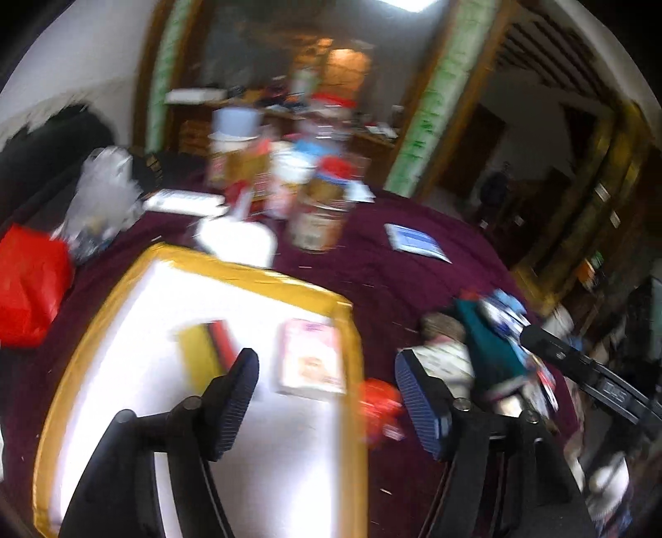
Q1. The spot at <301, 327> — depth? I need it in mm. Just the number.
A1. 245

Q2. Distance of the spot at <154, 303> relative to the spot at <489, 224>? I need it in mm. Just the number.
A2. 3695

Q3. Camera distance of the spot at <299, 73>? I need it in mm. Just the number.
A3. 960

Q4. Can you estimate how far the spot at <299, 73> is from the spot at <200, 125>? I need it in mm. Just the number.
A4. 566

